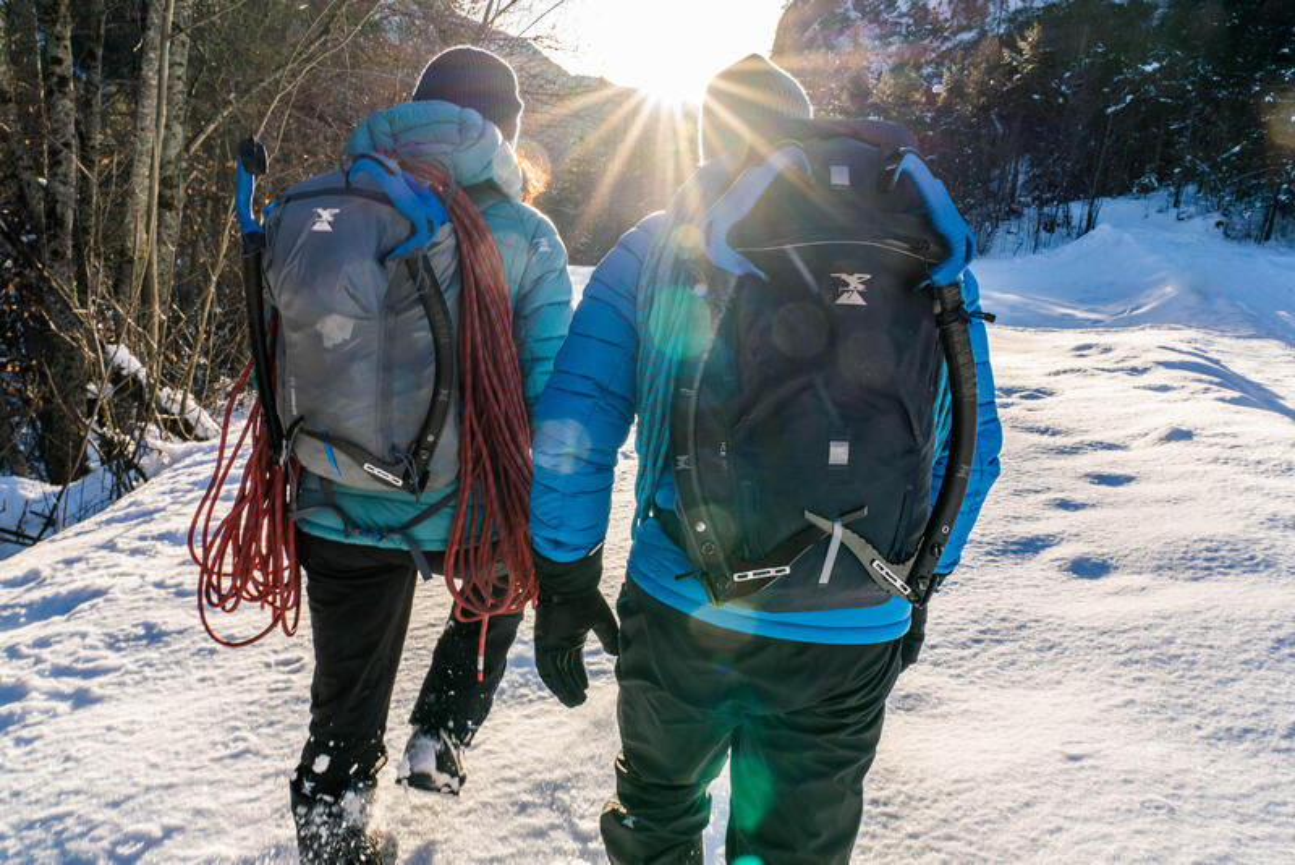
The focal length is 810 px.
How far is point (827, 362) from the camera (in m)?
0.837
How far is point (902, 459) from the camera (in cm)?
86.8
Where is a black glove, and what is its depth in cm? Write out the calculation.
Position in the image: (570, 622)
Edge pixels: (565, 705), (575, 561)
Size in pixels = √((575 − 565)² + (705 − 561)²) = 144 px
Physical size ≈ 19.8 cm
Depth = focal length × physical size ÷ size in pixels = 810 × 19.8 ÷ 144 = 111.4 cm
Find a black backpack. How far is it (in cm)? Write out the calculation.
Position in the image: (819, 386)
Edge pixels: (800, 609), (839, 123)
Size in pixels = √((839 − 800)² + (609 − 123)²) = 488 px
Physical size ≈ 52.0 cm
Depth = focal length × physical size ÷ size in pixels = 810 × 52.0 ÷ 488 = 86.3 cm
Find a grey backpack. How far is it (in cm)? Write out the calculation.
Position in the image: (366, 329)
Edge pixels: (356, 161), (386, 488)
Size in pixels = √((386 − 356)² + (488 − 161)²) = 328 px
Physical size ≈ 42.7 cm
Depth = focal length × physical size ÷ size in pixels = 810 × 42.7 ÷ 328 = 105.4 cm
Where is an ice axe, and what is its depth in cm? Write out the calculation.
Position in the image: (253, 282)
Edge pixels: (243, 140), (279, 460)
Size in pixels = √((279 − 243)² + (460 − 140)²) = 322 px
Physical size ≈ 45.5 cm
Depth = focal length × physical size ÷ size in pixels = 810 × 45.5 ÷ 322 = 114.5 cm
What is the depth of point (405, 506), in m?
1.153
